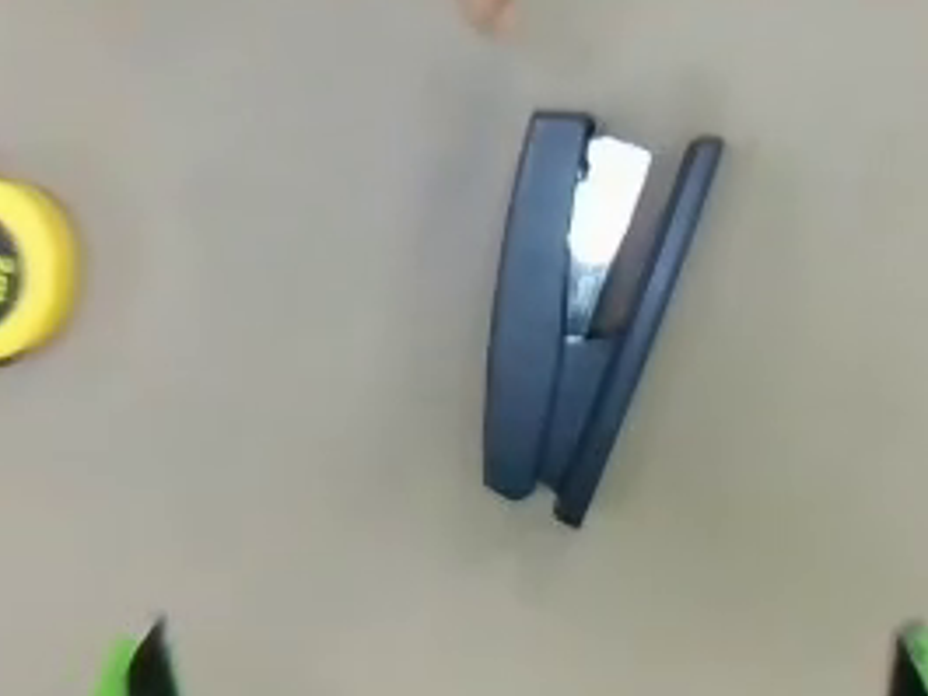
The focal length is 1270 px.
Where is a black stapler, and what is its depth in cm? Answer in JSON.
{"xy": [565, 365], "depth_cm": 36.3}
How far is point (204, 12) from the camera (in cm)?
39.4
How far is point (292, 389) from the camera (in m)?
0.398
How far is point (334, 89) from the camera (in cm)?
39.2
